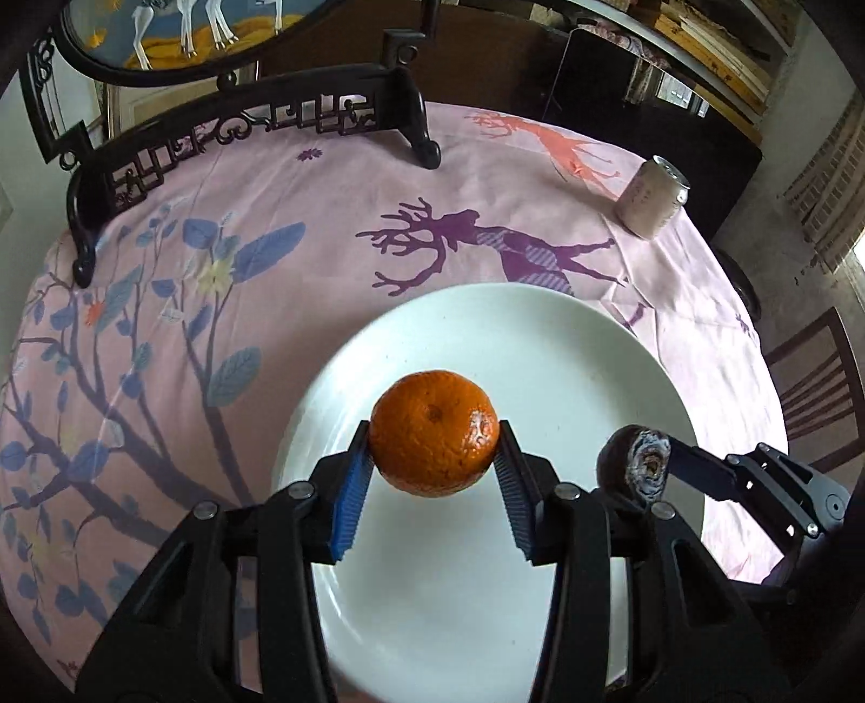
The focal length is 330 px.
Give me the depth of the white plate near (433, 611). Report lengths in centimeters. The white plate near (433, 611) sits about 12.5 centimeters away.
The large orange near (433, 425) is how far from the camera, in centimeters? 9.7 centimeters.
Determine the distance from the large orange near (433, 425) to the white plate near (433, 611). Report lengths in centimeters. approx 11.2 centimeters
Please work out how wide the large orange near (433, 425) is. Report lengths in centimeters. It's about 4.2 centimeters across.
